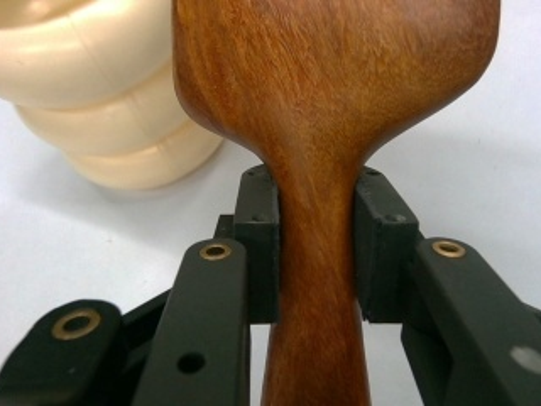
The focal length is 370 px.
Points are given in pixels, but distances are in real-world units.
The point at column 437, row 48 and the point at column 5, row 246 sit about 9.2 inches from each other.
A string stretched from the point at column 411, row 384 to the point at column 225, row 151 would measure 6.0 inches.
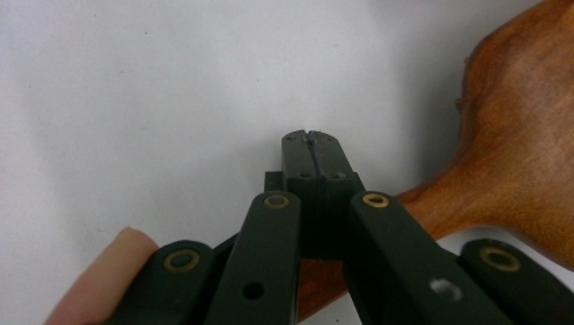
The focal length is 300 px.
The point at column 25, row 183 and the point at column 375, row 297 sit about 4.8 inches from each other.
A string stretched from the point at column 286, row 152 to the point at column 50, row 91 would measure 3.5 inches.
